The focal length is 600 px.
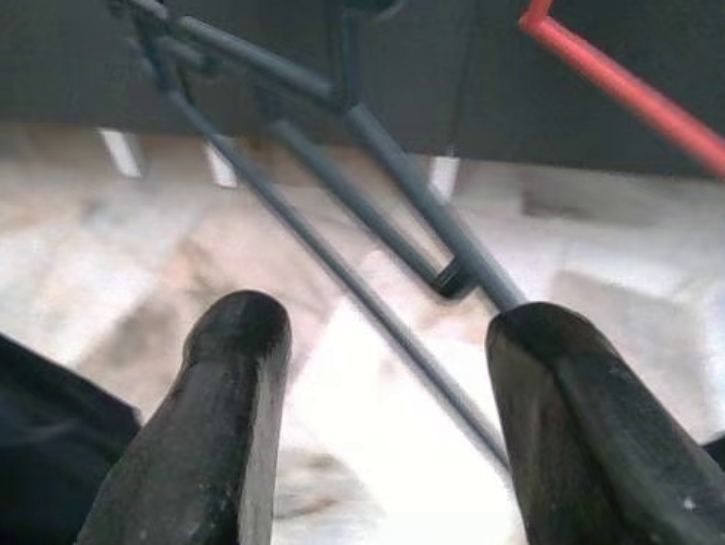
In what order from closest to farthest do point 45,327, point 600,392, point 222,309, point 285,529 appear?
1. point 600,392
2. point 222,309
3. point 285,529
4. point 45,327

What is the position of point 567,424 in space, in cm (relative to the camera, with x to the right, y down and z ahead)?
(2.4, 1.8, 7.0)

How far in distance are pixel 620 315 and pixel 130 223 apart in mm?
844

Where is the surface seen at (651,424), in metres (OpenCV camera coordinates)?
(0.032, 0.017, 0.066)

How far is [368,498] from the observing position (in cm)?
79.8

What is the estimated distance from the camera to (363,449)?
2.745 feet

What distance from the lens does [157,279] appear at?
39.12 inches

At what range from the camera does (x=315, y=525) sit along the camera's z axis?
2.550 feet

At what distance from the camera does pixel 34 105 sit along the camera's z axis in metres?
0.89

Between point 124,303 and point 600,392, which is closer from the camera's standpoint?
point 600,392

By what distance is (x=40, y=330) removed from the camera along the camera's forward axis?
94.2 centimetres

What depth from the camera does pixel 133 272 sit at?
3.283ft

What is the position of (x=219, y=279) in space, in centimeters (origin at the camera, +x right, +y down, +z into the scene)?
(-23.9, 1.2, 99.4)

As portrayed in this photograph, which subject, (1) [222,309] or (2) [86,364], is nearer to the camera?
(1) [222,309]

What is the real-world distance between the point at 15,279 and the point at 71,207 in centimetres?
16.6

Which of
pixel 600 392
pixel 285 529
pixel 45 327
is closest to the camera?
pixel 600 392

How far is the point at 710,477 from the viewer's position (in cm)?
6.1

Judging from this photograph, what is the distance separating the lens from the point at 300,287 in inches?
38.84

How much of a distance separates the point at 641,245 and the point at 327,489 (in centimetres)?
66.7

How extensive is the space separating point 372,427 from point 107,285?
502 mm

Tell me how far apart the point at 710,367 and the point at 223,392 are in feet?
3.32

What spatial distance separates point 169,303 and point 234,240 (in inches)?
6.21

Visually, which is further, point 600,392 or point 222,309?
point 222,309
